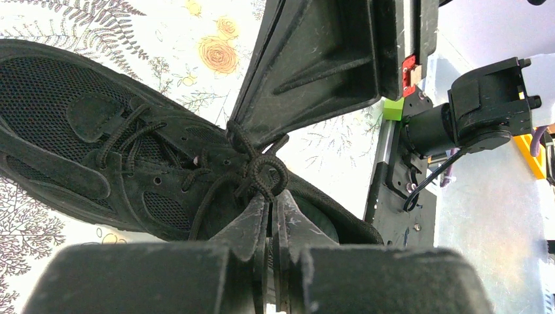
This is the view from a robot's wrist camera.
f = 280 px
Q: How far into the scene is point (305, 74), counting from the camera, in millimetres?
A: 135 mm
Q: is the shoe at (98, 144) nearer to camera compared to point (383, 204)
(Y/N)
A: Y
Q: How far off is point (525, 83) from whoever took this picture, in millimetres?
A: 284 mm
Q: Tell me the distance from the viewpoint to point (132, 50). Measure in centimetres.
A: 24.4 cm
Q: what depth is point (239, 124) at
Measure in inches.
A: 5.5 in
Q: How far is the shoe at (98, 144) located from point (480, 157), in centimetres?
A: 62.0 cm
